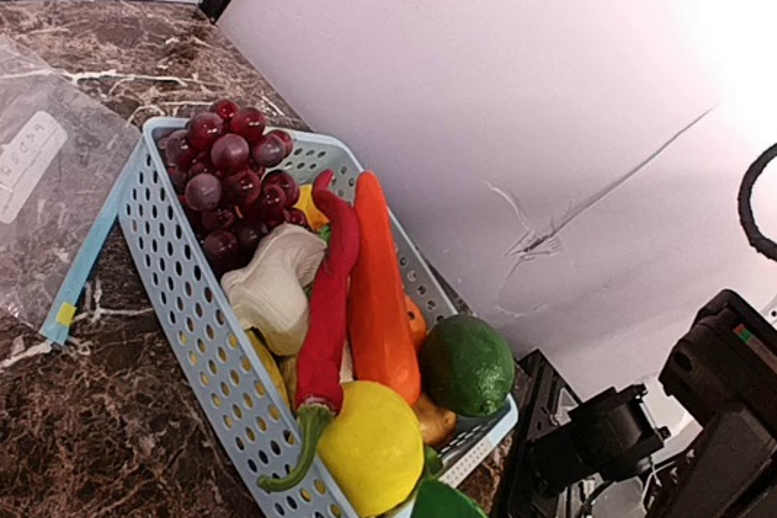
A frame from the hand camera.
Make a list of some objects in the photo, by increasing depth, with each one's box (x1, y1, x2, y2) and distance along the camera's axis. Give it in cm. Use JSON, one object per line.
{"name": "red chili pepper", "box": [258, 170, 359, 492], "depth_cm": 23.4}
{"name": "red grape bunch", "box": [159, 100, 307, 276], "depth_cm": 23.6}
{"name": "yellow lemon", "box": [319, 381, 423, 517], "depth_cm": 24.5}
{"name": "garlic bulb", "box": [221, 224, 326, 356], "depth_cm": 26.0}
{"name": "orange carrot", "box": [349, 172, 421, 405], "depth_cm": 31.0}
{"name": "green avocado", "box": [419, 314, 515, 418], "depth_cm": 34.1}

